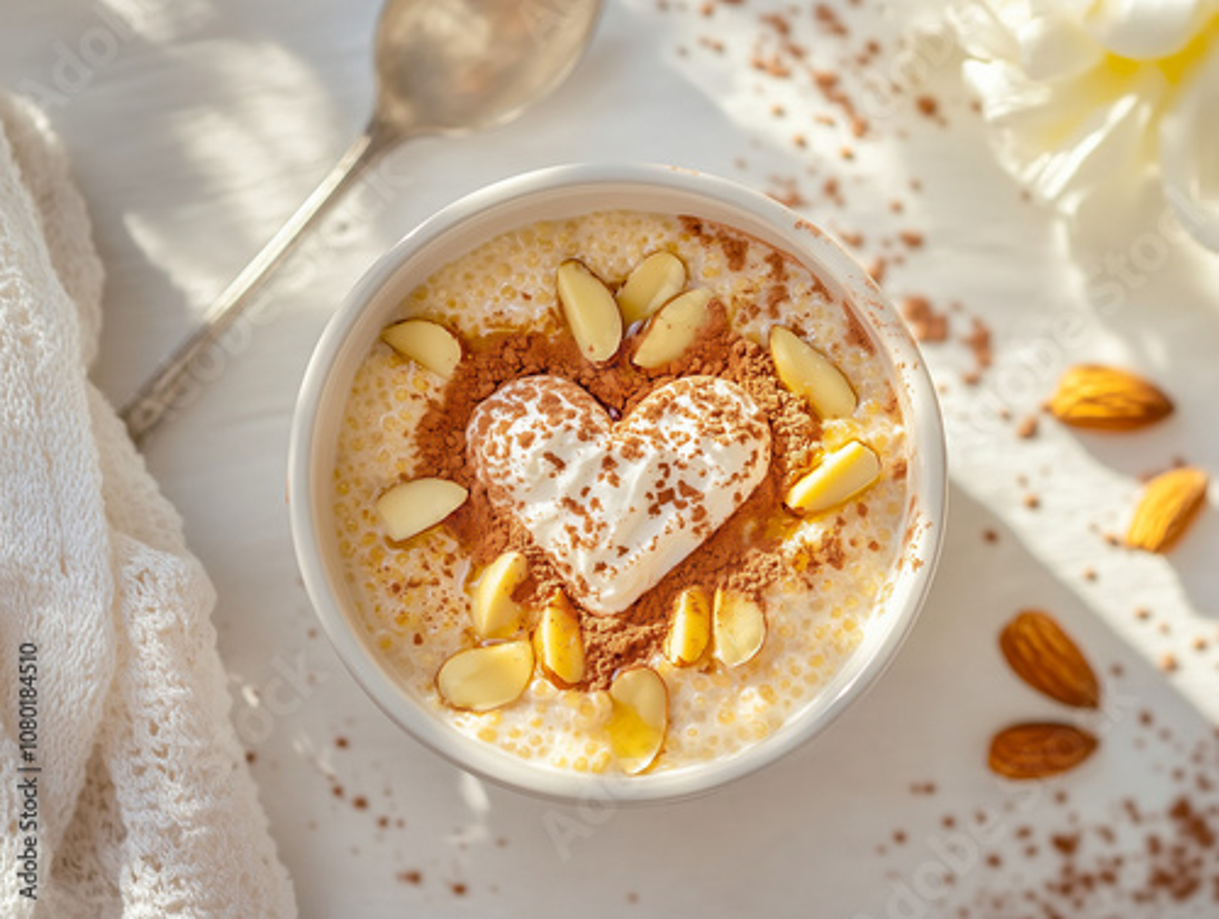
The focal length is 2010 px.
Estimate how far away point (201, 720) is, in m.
0.392
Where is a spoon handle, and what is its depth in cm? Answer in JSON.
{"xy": [242, 296], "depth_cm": 40.9}
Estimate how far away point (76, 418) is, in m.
0.389
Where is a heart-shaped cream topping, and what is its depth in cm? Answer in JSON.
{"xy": [618, 476], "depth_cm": 36.7}
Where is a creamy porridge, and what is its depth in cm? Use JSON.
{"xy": [622, 491], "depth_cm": 36.7}
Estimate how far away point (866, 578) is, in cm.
37.2
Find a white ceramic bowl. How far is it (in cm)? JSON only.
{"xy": [557, 205], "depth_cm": 37.9}
